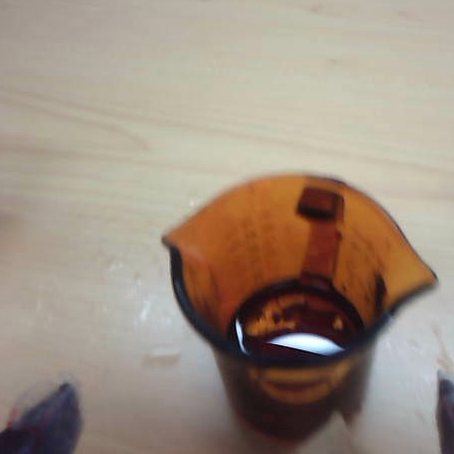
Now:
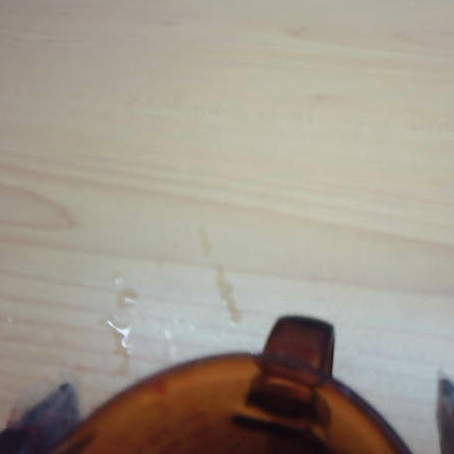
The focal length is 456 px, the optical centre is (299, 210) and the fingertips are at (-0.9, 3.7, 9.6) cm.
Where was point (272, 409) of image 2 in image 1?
[311, 213]
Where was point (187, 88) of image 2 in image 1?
[226, 52]
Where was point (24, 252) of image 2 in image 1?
[113, 166]
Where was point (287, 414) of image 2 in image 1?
[320, 216]
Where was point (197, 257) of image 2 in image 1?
[243, 171]
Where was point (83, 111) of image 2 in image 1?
[142, 68]
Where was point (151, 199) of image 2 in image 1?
[204, 133]
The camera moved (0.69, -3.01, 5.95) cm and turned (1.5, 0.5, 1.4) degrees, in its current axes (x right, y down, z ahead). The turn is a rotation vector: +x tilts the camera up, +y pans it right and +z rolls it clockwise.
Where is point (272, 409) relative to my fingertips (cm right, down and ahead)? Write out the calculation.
Match in image 1: (311, 213)
Lens distortion: small
Without the rotation = (311, 213) rotated by (-1.5, -0.5, -1.4) degrees = (307, 225)
Disparity in y = 225 - 409 = -184 px
Pixels from centre = 225 - 210 = 15 px
Depth = (focal length * move down - pixels from centre * move ahead) / disparity = (456 * (-3.01) - 15 * 5.95) / (-184) = (-1372.56 - 89.25) / (-184) = -1461.81 / (-184) = 7.9 cm
Right of the camera = (x - centre x) * depth / focal length = (272 - 299) * 7.9 / 456 = -0.5 cm
Down from the camera = (y - centre y) * depth / focal length = (409 - 210) * 7.9 / 456 = 3.4 cm
From the fingertips = (right, down, depth) - fingertips = (-0.5, 3.4, 7.9) - (-0.9, 3.7, 9.6) = (0.4, -0.3, -1.7) cm
Would the fingertips close on that exact spot? maybe
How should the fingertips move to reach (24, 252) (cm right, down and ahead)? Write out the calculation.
Match in image 1: (113, 166)
Lens distortion: small
Without the rotation = (113, 166) rotated by (-1.5, -0.5, -1.4) degrees = (108, 182)
Disparity in x = 108 - 24 = 84 px
Pixels from centre = 108 - 299 = -191 px
Depth = (focal length * move right - pixels from centre * move ahead) / disparity = (456 * 0.69 - (-191) * 5.95) / 84 = (314.64 - (-1136.45)) / 84 = 1451.09 / 84 = 17.3 cm
Right of the camera = (x - centre x) * depth / focal length = (24 - 299) * 17.3 / 456 = -10.4 cm
Down from the camera = (y - centre y) * depth / focal length = (252 - 210) * 17.3 / 456 = 1.6 cm
From the fingertips = (right, down, depth) - fingertips = (-10.4, 1.6, 17.3) - (-0.9, 3.7, 9.6) = (-9.5, -2.1, 7.7) cm
Would the fingertips close on that exact spot? no
